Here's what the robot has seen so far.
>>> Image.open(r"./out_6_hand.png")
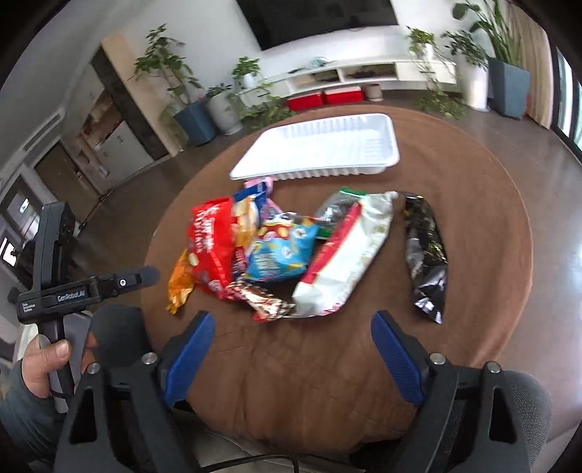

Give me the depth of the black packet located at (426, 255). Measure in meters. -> 0.171 meters
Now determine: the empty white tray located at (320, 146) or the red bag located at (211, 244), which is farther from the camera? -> The empty white tray
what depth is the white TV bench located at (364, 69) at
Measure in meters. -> 1.535 meters
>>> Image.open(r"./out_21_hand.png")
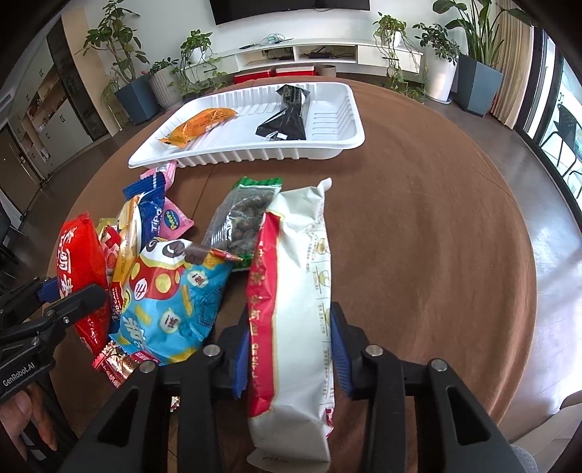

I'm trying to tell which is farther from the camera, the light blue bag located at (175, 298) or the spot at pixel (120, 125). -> The spot at pixel (120, 125)
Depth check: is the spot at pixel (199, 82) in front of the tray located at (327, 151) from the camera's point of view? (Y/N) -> N
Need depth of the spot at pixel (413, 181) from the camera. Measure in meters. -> 0.181 meters
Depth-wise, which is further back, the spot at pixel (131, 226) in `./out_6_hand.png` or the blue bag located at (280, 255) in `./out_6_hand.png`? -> The spot at pixel (131, 226) in `./out_6_hand.png`
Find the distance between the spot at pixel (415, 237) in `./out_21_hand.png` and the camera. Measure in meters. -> 0.150 meters
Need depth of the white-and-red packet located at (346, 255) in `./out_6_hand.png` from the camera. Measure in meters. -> 0.204 meters
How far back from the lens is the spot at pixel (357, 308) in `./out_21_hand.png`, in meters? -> 0.131 meters
